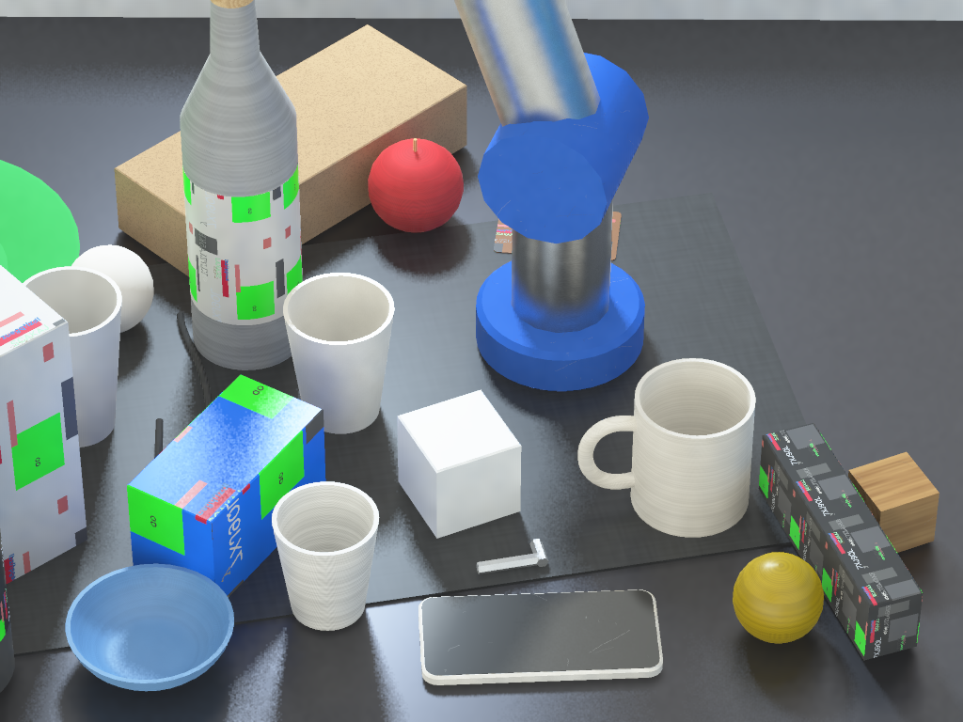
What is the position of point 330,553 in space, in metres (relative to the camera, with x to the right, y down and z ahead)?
(-0.092, 0.118, 2.325)

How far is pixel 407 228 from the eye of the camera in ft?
8.72

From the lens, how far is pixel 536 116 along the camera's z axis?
2.43m

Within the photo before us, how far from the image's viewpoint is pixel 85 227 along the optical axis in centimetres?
268.5

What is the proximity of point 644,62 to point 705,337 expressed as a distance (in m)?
0.32

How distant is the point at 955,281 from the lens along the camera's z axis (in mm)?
2643

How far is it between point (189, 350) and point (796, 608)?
0.48 m

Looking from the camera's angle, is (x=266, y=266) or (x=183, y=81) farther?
(x=183, y=81)

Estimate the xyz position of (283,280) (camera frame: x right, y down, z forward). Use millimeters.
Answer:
(-132, -54, 2529)

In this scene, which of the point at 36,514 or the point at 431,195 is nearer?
the point at 36,514

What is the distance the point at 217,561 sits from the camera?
237.0 cm

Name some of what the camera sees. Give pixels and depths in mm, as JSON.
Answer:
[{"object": "phone", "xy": [539, 637], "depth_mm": 2368}, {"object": "cube", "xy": [459, 463], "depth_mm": 2409}]

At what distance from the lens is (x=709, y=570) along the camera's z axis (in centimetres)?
242.6

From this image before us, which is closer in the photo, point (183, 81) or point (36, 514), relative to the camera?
point (36, 514)

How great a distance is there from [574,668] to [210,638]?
0.745 ft

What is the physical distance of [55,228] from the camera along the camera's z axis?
8.706 ft

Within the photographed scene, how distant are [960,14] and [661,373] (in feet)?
1.85

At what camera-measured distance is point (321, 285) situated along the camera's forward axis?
8.223ft
